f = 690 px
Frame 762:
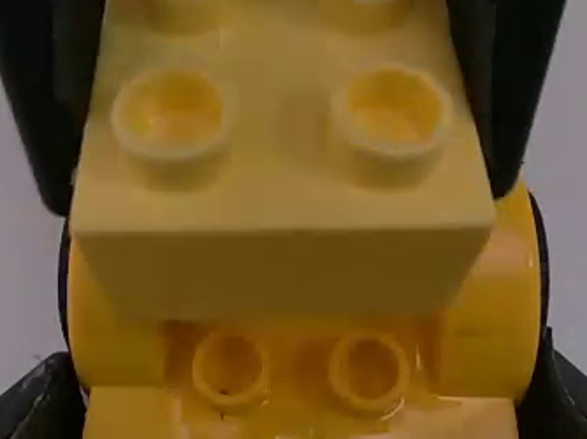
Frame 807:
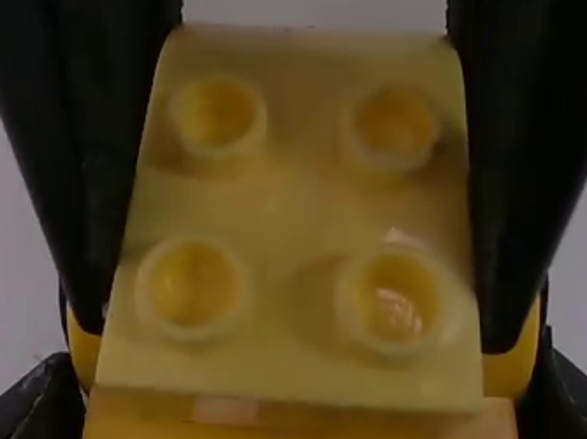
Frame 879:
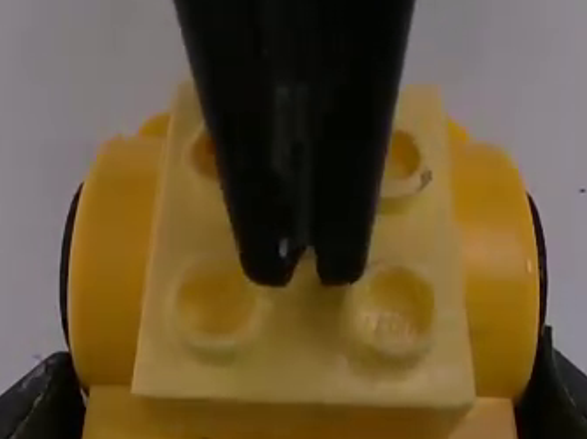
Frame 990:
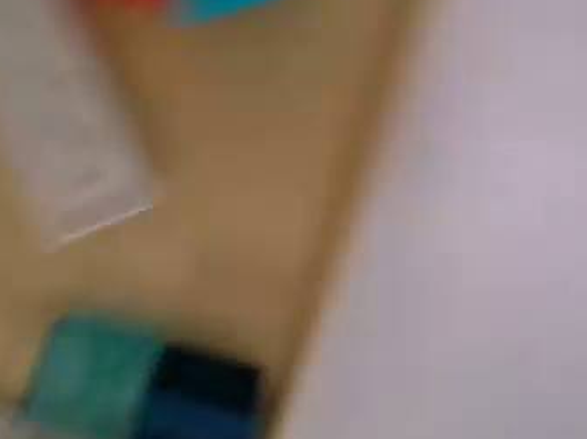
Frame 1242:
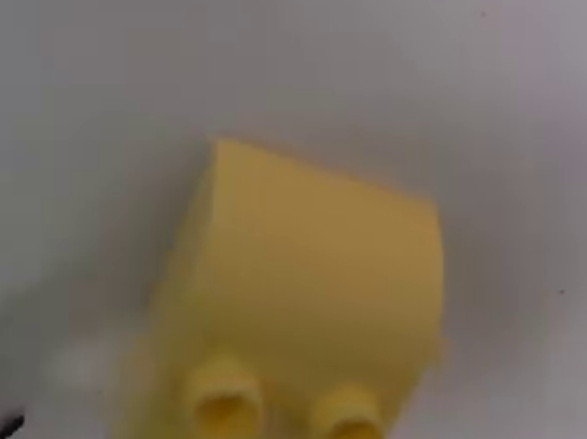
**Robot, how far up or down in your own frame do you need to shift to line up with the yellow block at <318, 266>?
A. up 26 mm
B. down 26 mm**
A

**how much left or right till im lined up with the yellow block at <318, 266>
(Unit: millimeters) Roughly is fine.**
Right 4 mm

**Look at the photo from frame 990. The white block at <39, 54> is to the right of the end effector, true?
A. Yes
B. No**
B

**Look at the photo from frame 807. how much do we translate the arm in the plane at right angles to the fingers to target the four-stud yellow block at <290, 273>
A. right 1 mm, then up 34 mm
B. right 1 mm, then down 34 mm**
A

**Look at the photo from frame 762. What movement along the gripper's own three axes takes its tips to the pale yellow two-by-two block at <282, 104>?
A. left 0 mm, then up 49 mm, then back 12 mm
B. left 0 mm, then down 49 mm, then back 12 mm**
A

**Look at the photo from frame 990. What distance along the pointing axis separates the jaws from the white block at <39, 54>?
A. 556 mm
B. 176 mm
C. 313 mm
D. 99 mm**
D

